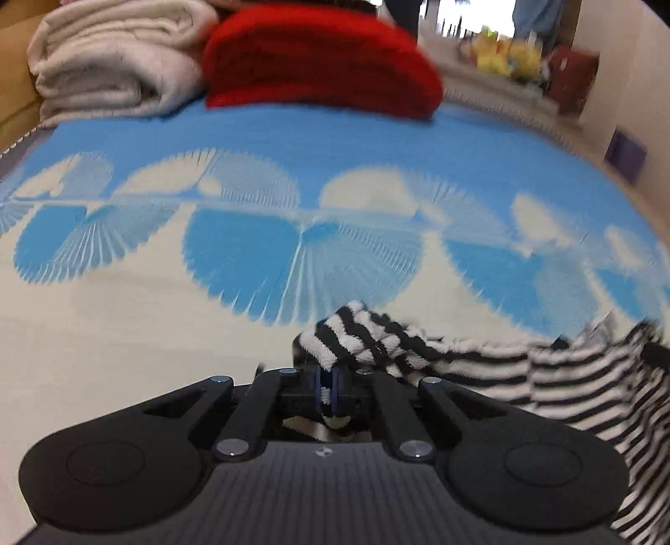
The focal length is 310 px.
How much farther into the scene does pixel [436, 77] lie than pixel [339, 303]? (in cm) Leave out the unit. 34.1
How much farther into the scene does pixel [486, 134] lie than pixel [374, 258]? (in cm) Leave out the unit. 39.2
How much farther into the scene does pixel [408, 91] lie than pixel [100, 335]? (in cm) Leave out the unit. 40.8
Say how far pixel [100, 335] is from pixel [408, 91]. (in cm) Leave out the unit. 76.5
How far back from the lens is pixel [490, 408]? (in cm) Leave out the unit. 7.3
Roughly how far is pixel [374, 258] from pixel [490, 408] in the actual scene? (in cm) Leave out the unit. 27.4
